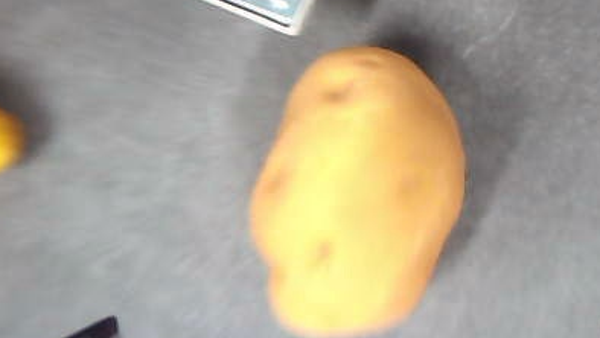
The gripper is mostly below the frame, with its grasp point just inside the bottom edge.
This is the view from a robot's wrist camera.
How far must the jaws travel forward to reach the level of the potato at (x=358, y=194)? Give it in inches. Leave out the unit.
2.8
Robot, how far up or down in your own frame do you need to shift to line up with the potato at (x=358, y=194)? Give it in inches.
up by 0.1
